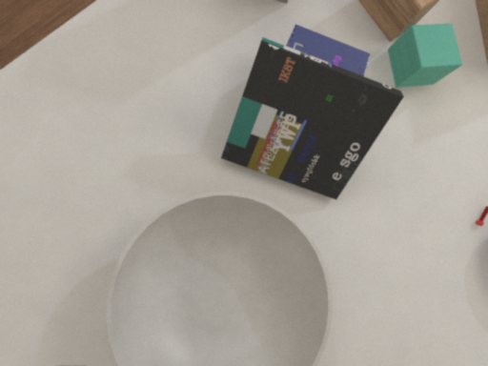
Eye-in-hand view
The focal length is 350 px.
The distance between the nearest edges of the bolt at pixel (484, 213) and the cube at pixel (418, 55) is 5 inches.
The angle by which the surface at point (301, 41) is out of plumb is 90 degrees.
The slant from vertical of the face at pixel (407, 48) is 0 degrees.
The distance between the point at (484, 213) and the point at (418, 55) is 6 inches.
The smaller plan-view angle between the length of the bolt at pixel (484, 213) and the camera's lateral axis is 54 degrees.
